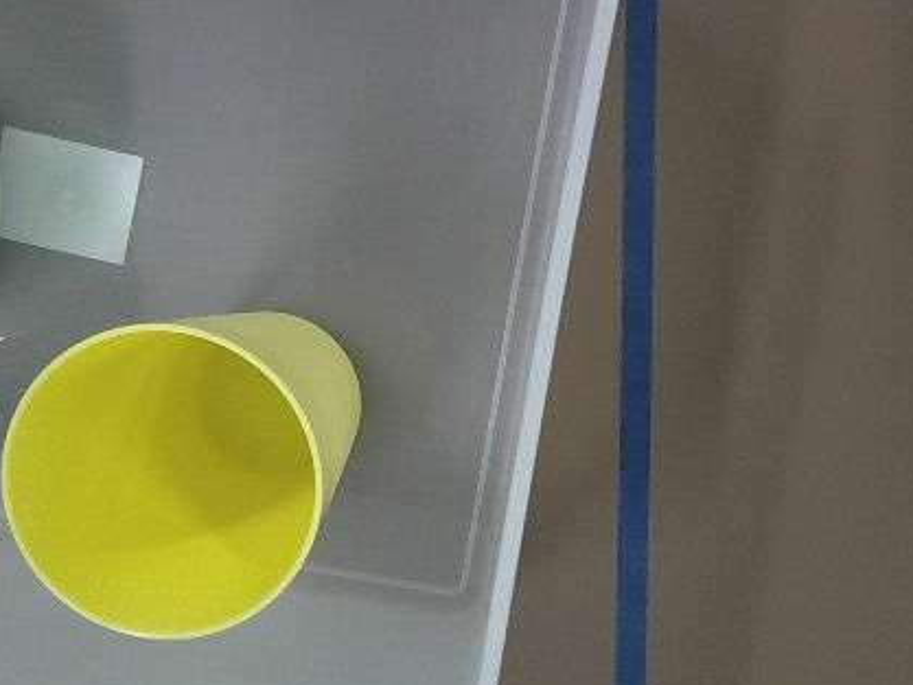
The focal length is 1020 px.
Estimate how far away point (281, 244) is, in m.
0.321
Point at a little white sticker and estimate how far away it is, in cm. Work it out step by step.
Pixel: (71, 193)
Edge pixels: (2, 182), (133, 211)
Size in pixels = sqrt((133 - 2)^2 + (211 - 182)^2) = 134 px
True size ≈ 4.2 cm
Distance = focal length * true size / size in pixels = 1020 * 4.2 / 134 = 32.0 cm
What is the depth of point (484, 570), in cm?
32.7
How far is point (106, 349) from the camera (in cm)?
25.4
